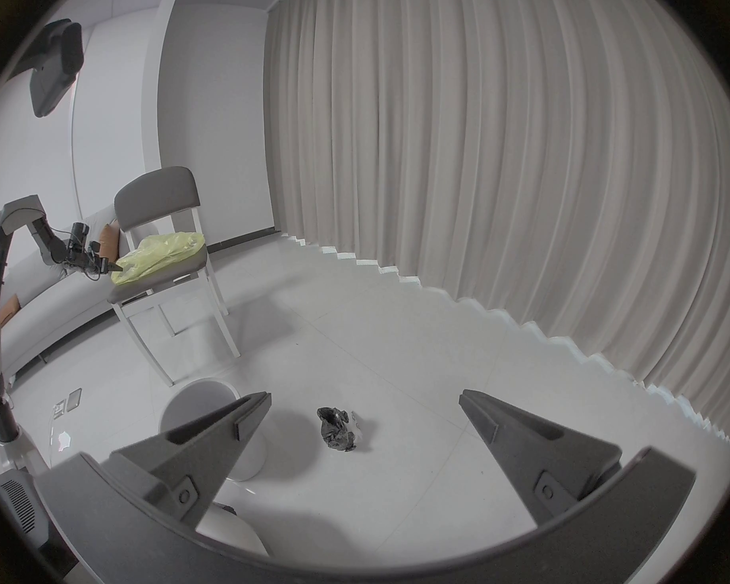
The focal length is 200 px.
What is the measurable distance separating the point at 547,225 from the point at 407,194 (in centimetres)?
73.7

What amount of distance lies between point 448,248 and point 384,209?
47.6 centimetres

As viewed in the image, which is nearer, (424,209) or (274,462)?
(274,462)

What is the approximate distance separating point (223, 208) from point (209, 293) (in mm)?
1840

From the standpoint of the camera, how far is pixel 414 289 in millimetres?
1263

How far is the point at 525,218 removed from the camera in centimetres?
73.7

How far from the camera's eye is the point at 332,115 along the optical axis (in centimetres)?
117.4

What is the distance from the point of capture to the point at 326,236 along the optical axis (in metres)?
1.790

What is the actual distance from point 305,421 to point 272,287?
0.945m

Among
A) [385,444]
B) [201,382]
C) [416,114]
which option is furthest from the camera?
[416,114]

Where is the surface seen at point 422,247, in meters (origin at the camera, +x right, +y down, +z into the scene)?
(0.351, -0.275, 1.220)

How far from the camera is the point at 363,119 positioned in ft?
3.525

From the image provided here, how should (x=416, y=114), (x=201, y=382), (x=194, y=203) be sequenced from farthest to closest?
1. (x=416, y=114)
2. (x=194, y=203)
3. (x=201, y=382)

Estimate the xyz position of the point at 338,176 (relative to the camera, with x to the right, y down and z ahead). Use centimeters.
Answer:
(-20.1, -86.5, 141.6)

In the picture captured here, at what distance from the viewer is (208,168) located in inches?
62.04

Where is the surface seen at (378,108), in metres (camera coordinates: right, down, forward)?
(0.089, -1.137, 1.011)

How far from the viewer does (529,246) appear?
0.773 metres

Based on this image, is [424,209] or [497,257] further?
[424,209]

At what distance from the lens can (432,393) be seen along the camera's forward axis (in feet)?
2.165

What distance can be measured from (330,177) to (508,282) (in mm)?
1458

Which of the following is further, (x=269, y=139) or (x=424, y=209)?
(x=269, y=139)

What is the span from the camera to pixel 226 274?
1.455 meters

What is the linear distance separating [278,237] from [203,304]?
138.3 centimetres
